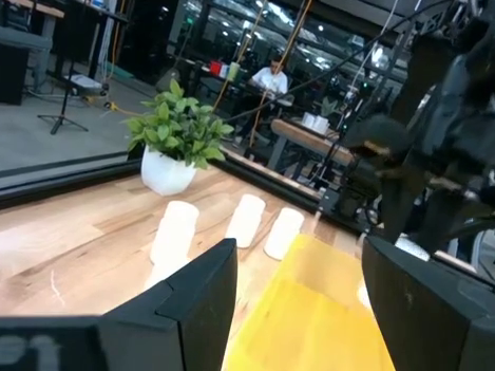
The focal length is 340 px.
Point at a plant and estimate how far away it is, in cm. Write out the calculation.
Pixel: (179, 130)
Edge pixels: (170, 157), (187, 97)
Size in pixels = sqrt((187 - 170)^2 + (157 - 97)^2) = 62 px
Actual size: about 9.5 cm
Distance = focal length * actual size / size in pixels = 340 * 9.5 / 62 = 52.1 cm
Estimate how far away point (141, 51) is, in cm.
400.4
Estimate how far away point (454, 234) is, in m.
0.321
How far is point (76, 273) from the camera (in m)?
0.328
